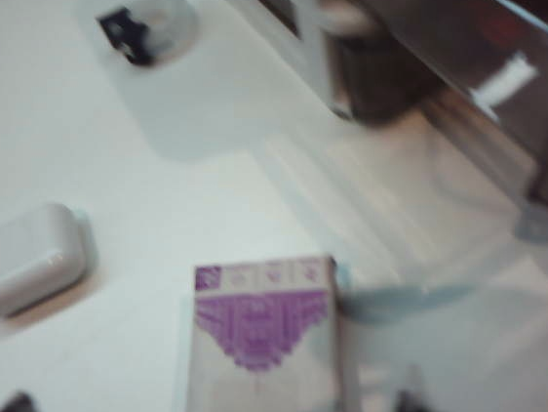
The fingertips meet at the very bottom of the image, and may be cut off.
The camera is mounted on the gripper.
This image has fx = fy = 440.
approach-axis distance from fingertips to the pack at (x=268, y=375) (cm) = 4
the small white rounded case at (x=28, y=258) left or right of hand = left
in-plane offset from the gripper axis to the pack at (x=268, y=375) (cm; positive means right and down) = (1, 3)
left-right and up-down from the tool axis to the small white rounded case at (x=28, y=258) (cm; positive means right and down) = (-9, 3)
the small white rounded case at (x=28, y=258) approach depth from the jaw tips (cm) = 10
